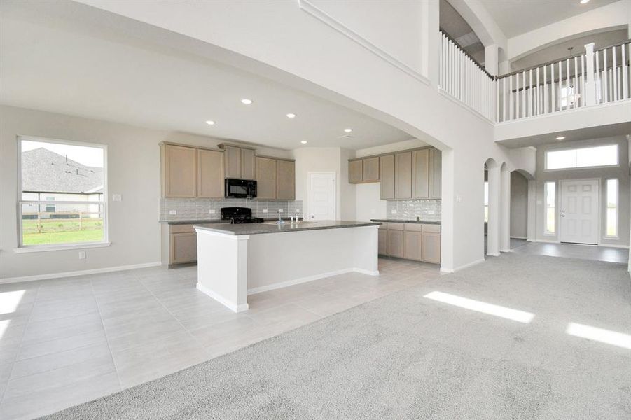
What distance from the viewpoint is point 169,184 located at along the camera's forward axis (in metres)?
5.52

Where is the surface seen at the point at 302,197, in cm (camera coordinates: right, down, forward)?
(-34, -32, 726)

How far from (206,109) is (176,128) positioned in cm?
151

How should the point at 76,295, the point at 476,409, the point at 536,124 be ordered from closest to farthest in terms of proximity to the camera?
the point at 476,409
the point at 76,295
the point at 536,124

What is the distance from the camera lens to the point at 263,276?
12.6ft

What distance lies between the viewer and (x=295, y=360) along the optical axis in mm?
2096

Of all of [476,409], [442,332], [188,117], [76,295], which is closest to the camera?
[476,409]

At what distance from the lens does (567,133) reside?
5578 millimetres

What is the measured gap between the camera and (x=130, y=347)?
7.63 ft

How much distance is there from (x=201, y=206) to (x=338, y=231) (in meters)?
3.25

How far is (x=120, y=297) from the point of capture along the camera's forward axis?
11.9 ft

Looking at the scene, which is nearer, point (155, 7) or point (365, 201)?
point (155, 7)

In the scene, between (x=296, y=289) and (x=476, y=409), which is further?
(x=296, y=289)

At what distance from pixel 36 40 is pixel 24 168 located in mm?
2975

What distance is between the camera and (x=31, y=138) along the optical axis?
14.8 feet

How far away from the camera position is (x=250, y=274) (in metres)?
3.73

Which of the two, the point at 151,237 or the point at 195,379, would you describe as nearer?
the point at 195,379

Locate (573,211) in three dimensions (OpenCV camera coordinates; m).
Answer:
(7.73, 0.05, 8.45)

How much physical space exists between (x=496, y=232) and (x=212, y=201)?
260 inches

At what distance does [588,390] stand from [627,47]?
7573mm

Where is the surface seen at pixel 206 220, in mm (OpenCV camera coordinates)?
(-2301, 229, 5934)

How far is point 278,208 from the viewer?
7.43 meters

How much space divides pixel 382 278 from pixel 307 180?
3.45m
